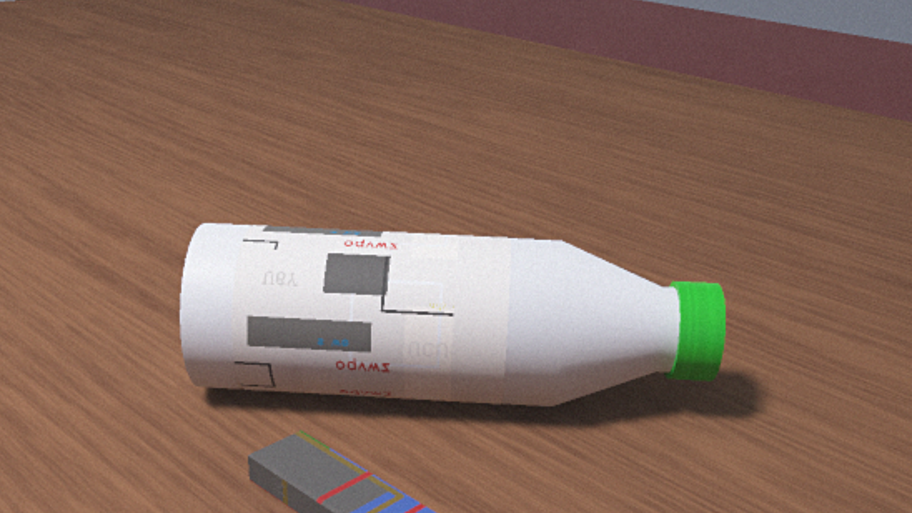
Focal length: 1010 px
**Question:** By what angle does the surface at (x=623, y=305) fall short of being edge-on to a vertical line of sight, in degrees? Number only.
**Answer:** 42

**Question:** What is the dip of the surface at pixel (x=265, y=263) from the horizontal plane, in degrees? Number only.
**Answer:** 34

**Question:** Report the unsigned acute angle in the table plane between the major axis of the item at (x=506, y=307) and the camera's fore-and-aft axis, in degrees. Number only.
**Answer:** 89

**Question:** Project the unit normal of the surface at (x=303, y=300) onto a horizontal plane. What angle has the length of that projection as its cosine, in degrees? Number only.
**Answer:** 32

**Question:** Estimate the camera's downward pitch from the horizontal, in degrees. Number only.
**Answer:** 22

